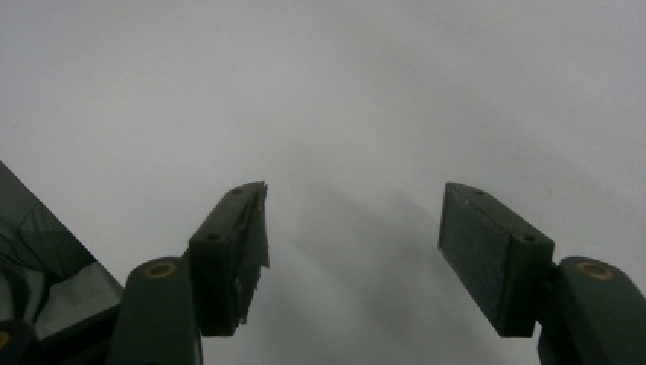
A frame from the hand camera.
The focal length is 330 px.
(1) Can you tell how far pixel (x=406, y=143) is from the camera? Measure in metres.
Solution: About 0.13 m.
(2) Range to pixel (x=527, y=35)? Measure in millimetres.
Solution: Maybe 128 mm.
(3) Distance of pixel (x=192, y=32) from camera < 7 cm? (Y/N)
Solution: N
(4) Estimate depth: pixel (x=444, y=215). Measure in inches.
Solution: 4 in.
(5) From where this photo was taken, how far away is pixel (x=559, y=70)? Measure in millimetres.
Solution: I'd say 126 mm.
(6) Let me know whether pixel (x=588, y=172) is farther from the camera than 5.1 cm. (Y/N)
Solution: Y
